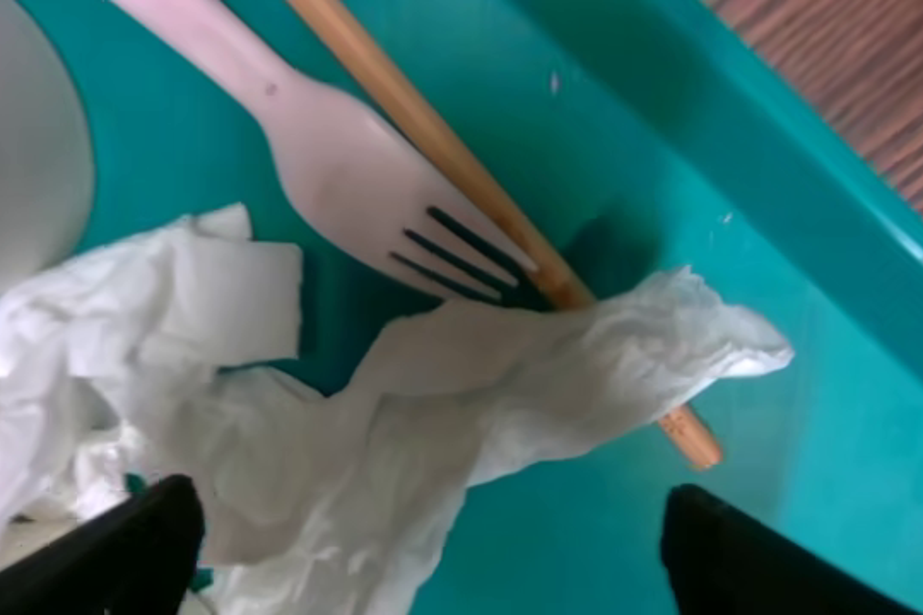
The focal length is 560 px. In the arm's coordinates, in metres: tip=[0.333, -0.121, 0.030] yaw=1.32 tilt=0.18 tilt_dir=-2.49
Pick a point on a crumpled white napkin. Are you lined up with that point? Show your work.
Crumpled white napkin: at (397, 426)
Going straight down, the gripper lands at: (437, 471)
Error right in the picture ≈ -0.009 m
Error up in the picture ≈ 0.005 m
Picture right, in the arm's axes = (cos(yaw), sin(yaw)) = (cos(1.32), sin(1.32)) = (0.248, 0.969)
Picture up, in the arm's axes = (-sin(yaw), cos(yaw)) = (-0.969, 0.248)
Move = error right × picture right + error up × picture up = -0.009 × (0.248, 0.969) + 0.005 × (-0.969, 0.248) = (-0.007, -0.007) m
New position = tip + move = (0.333, -0.121) + (-0.007, -0.007) = (0.326, -0.128) m
Distance to move = √((-0.007)² + (-0.007)²) = 0.010 m
Lined up (within 0.02 m)? 0.010 < 0.02, so yes
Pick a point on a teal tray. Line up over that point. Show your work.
Teal tray: at (790, 292)
Going straight down, the gripper lands at: (437, 471)
Error right in the picture ≈ 0.067 m
Error up in the picture ≈ 0.030 m
Picture right, in the arm's axes = (cos(yaw), sin(yaw)) = (cos(1.32), sin(1.32)) = (0.248, 0.969)
Picture up, in the arm's axes = (-sin(yaw), cos(yaw)) = (-0.969, 0.248)
Move = error right × picture right + error up × picture up = 0.067 × (0.248, 0.969) + 0.030 × (-0.969, 0.248) = (-0.012, 0.072) m
New position = tip + move = (0.333, -0.121) + (-0.012, 0.072) = (0.321, -0.049) m
Distance to move = √((-0.012)² + 0.072²) = 0.073 m
Lined up before moving (within 0.02 m)? 0.073 ≥ 0.02, so no
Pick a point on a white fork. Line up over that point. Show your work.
White fork: at (340, 163)
Going straight down, the gripper lands at: (437, 471)
Error right in the picture ≈ -0.019 m
Error up in the picture ≈ 0.055 m
Picture right, in the arm's axes = (cos(yaw), sin(yaw)) = (cos(1.32), sin(1.32)) = (0.248, 0.969)
Picture up, in the arm's axes = (-sin(yaw), cos(yaw)) = (-0.969, 0.248)
Move = error right × picture right + error up × picture up = -0.019 × (0.248, 0.969) + 0.055 × (-0.969, 0.248) = (-0.058, -0.005) m
New position = tip + move = (0.333, -0.121) + (-0.058, -0.005) = (0.275, -0.126) m
Distance to move = √((-0.058)² + (-0.005)²) = 0.058 m
Lined up before moving (within 0.02 m)? 0.058 ≥ 0.02, so no
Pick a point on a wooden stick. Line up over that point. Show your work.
Wooden stick: at (417, 127)
Going straight down, the gripper lands at: (437, 471)
Error right in the picture ≈ -0.007 m
Error up in the picture ≈ 0.061 m
Picture right, in the arm's axes = (cos(yaw), sin(yaw)) = (cos(1.32), sin(1.32)) = (0.248, 0.969)
Picture up, in the arm's axes = (-sin(yaw), cos(yaw)) = (-0.969, 0.248)
Move = error right × picture right + error up × picture up = -0.007 × (0.248, 0.969) + 0.061 × (-0.969, 0.248) = (-0.061, 0.008) m
New position = tip + move = (0.333, -0.121) + (-0.061, 0.008) = (0.272, -0.113) m
Distance to move = √((-0.061)² + 0.008²) = 0.062 m
Lined up before moving (within 0.02 m)? 0.062 ≥ 0.02, so no
